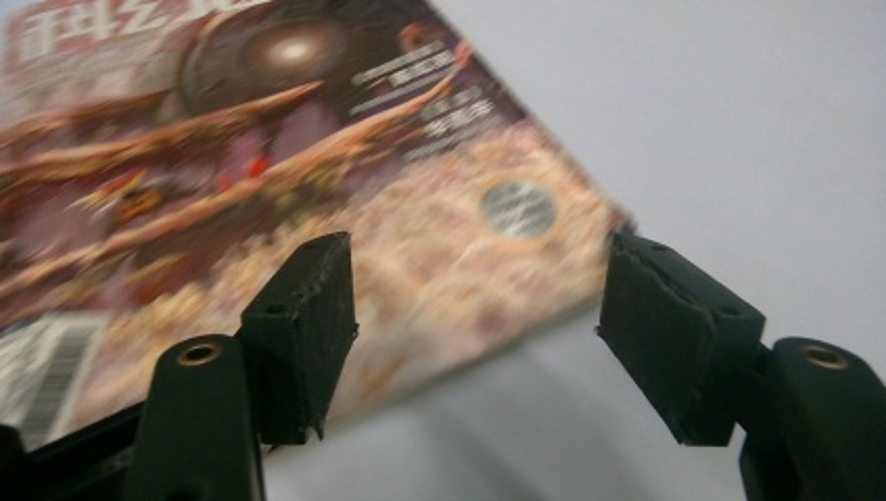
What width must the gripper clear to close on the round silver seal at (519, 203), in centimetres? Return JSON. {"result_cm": 2.4}
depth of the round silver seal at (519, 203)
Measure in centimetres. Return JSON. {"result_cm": 14.8}
